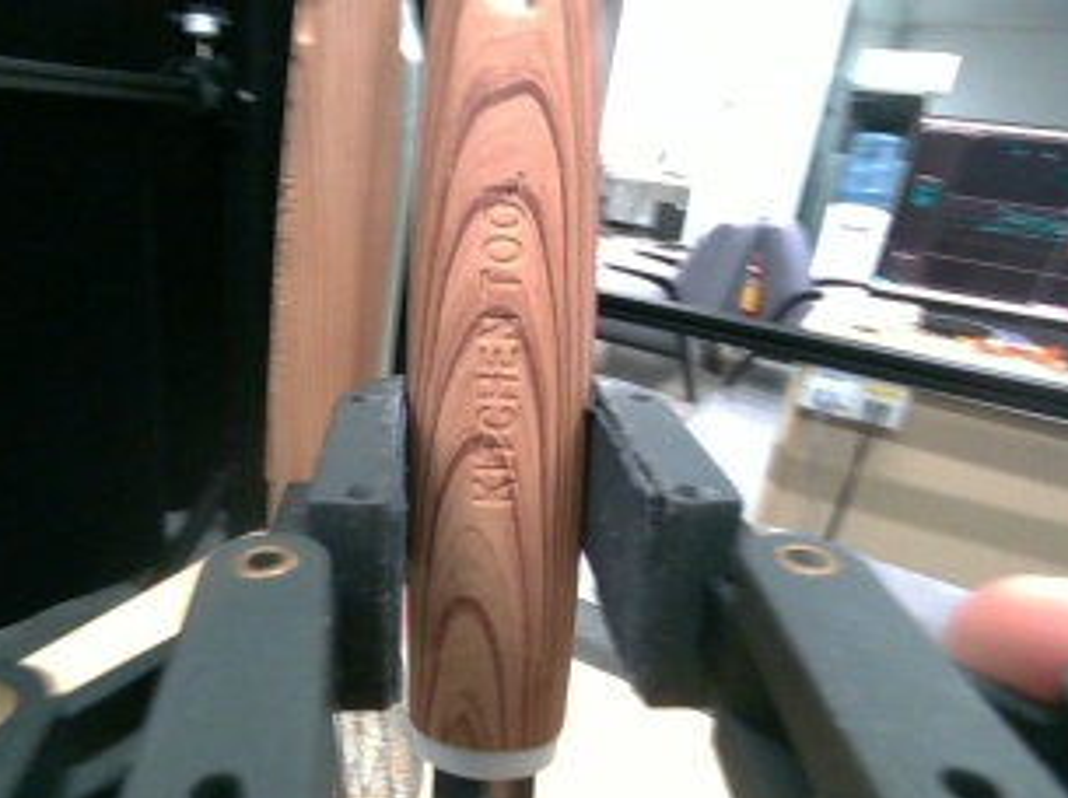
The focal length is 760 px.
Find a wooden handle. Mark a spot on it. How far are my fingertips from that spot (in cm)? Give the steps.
Where the fingertips would meet: at (510, 464), depth ≈ 11.2 cm
Wooden handle: at (505, 187), depth ≈ 9.4 cm
Ahead = object depth - fingertip depth = 9.4 - 11.2 = -1.8 cm
Right of the fingertips ≈ -0.2 cm
Down from the fingertips ≈ -3.5 cm
Straight-line distance = √(ahead² + right² + down²) = √((-1.8)² + (-0.2)² + (-3.5)²) = 3.9 cm
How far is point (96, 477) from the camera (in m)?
1.353
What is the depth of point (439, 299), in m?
0.097
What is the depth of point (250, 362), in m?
1.493
